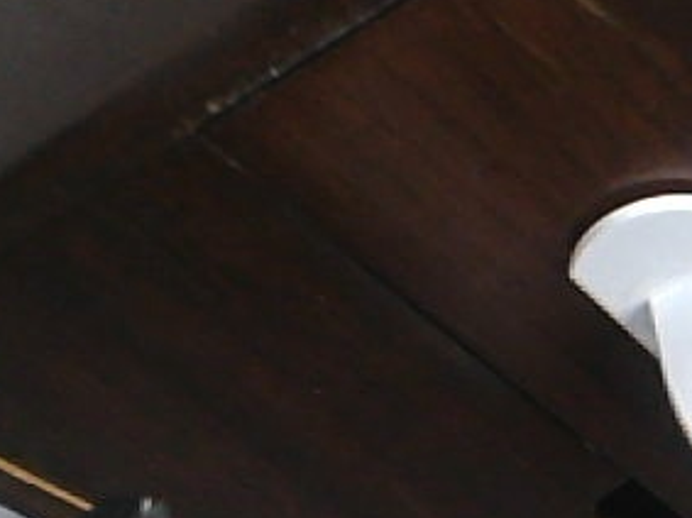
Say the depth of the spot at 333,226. 0.206 m.
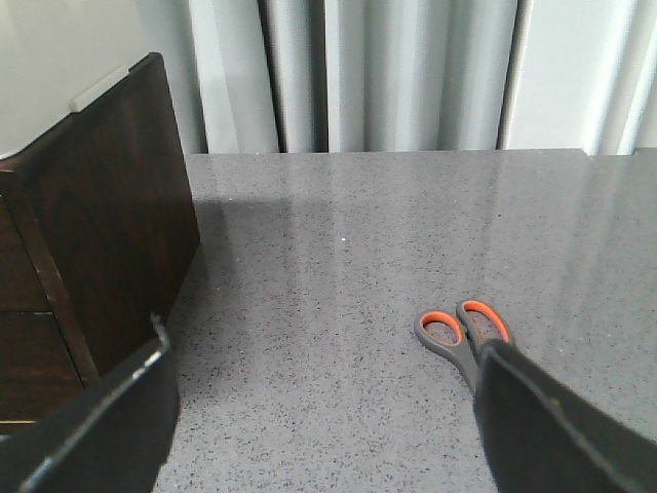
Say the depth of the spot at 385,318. 0.458 m.
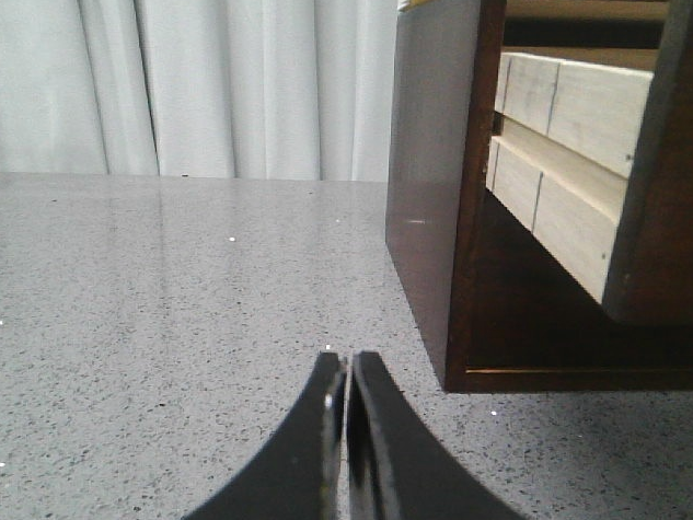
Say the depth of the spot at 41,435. 0.261 m.
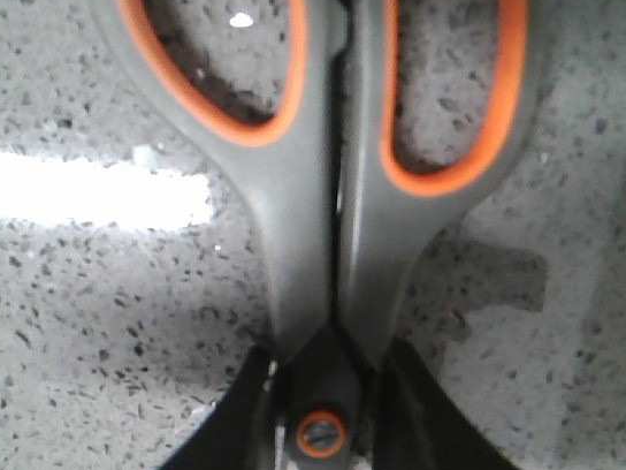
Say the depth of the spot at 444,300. 0.121 m.
